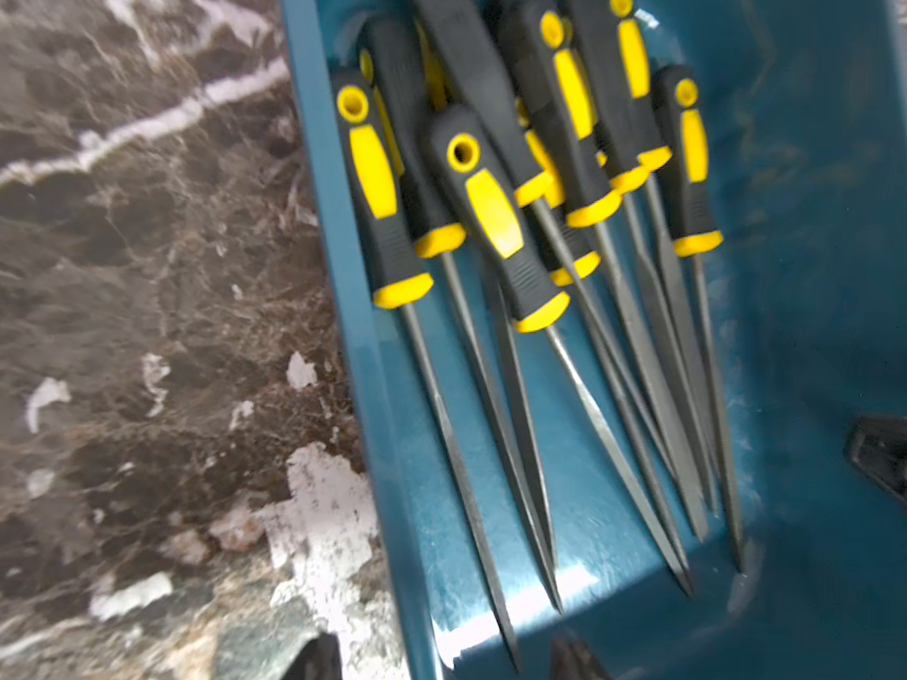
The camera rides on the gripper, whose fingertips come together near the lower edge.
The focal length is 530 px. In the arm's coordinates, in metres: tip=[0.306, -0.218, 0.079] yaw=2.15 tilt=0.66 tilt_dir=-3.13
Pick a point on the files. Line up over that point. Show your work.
Files: at (494, 216)
Spot straight below the gripper: (444, 663)
Gap right in the image ≈ 0.028 m
Gap up in the image ≈ 0.092 m
Image right, in the arm's axes = (cos(yaw), sin(yaw)) = (cos(2.15), sin(2.15)) = (-0.547, 0.837)
Image up, in the arm's axes = (-sin(yaw), cos(yaw)) = (-0.837, -0.547)
Move = gap right * image right + gap up * image up = 0.028 * (-0.547, 0.837) + 0.092 * (-0.837, -0.547) = (-0.092, -0.027) m
Target = tip + move = (0.306, -0.218) + (-0.092, -0.027) = (0.214, -0.245) m
Length of the move = sqrt((-0.092)^2 + (-0.027)^2) = 0.096 m
Lined up already (within 0.02 m)? 0.096 >= 0.02, so no
